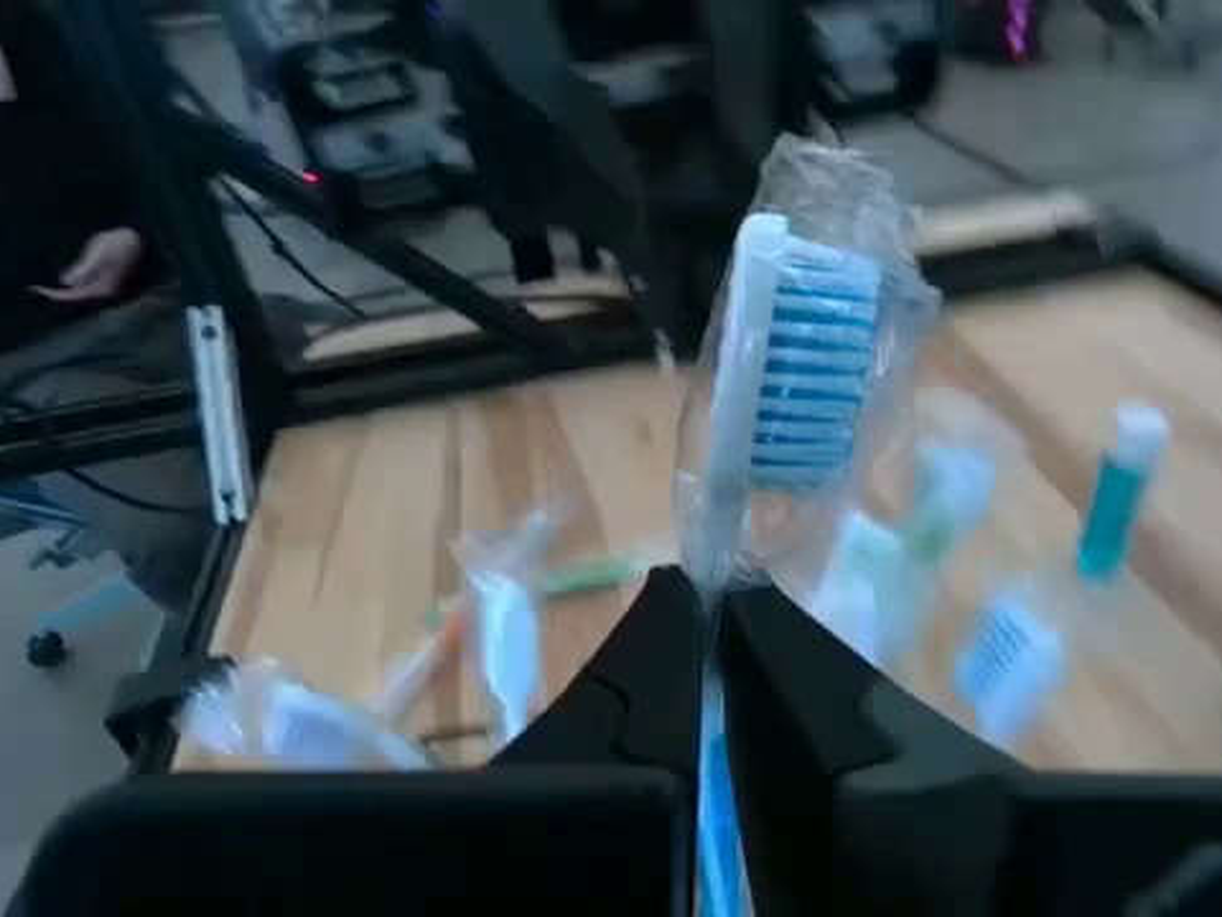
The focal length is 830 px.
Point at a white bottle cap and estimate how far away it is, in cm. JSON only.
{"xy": [1141, 421], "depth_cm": 38.3}
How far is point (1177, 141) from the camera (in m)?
3.40
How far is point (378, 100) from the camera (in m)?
0.21
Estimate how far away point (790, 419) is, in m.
0.10
